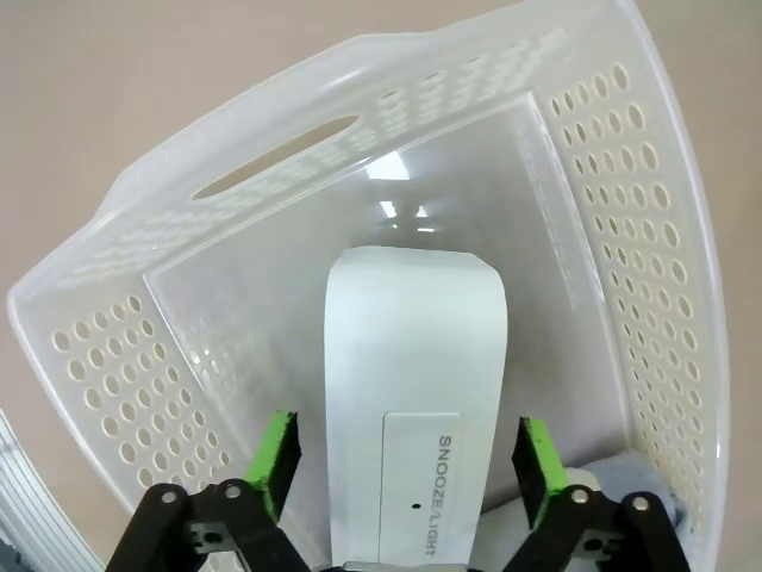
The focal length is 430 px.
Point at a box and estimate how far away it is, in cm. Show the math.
Location: (417, 323)
Opposite edges: (325, 407), (498, 407)
Apparent size = 498 - 325 = 173 px
Actual size ≈ 4.1 cm
Distance from the camera = focal length * actual size / apparent size = 430 * 4.1 / 173 = 10.2 cm
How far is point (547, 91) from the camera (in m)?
0.143
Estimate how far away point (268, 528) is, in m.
0.084
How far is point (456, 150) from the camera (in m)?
0.165
